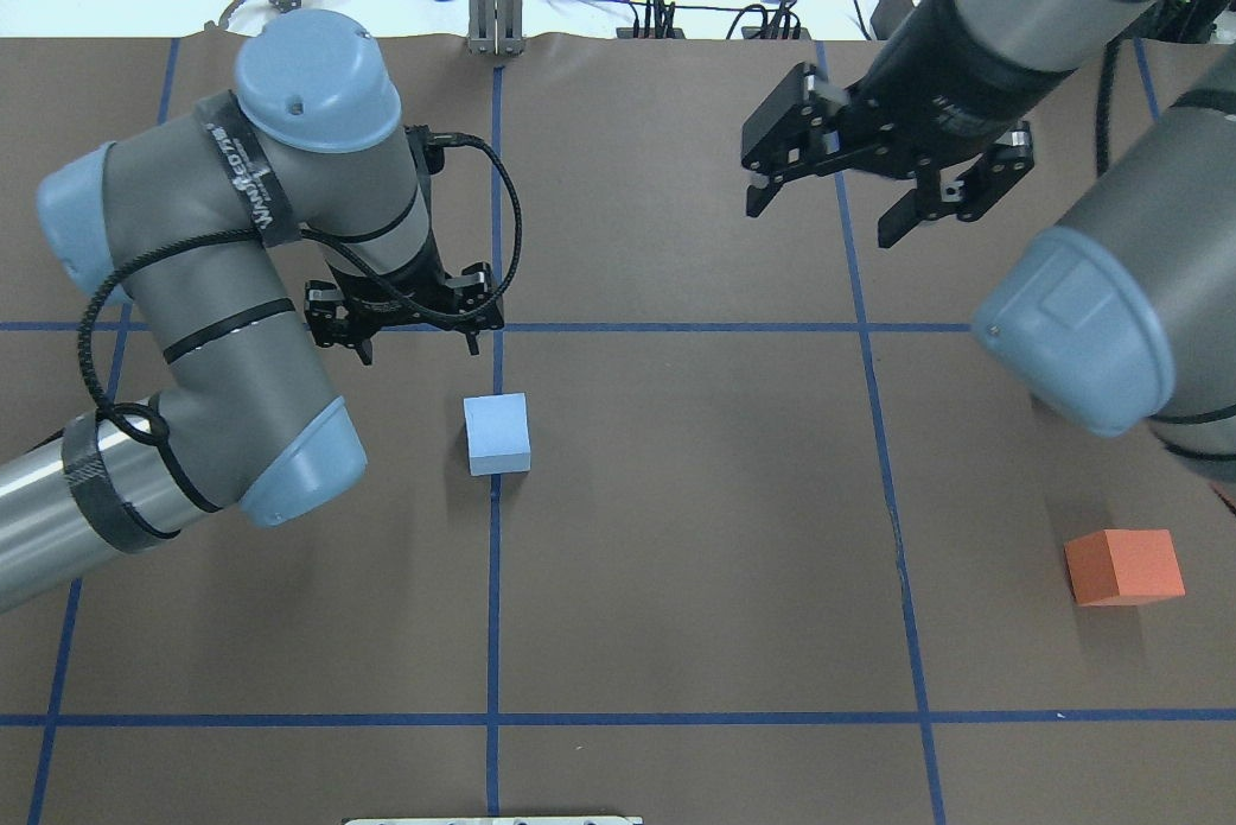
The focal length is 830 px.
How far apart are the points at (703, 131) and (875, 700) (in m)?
0.657
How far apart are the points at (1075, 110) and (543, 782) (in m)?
1.002
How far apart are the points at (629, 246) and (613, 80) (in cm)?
23.9
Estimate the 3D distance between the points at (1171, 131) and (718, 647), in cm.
58.1
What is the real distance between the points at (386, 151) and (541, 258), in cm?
49.4
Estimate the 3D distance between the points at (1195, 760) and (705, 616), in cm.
45.8
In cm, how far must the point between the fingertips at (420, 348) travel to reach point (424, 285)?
14.5
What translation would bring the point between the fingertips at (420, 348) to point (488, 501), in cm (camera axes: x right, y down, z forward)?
5.4, 14.2, 11.3
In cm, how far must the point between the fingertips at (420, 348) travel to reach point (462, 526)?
19.9
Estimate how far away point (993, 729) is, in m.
0.762
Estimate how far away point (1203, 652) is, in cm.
78.9
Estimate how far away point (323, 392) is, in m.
0.456
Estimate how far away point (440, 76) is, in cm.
102.1
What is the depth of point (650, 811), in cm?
73.2
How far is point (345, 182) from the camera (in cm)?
45.1
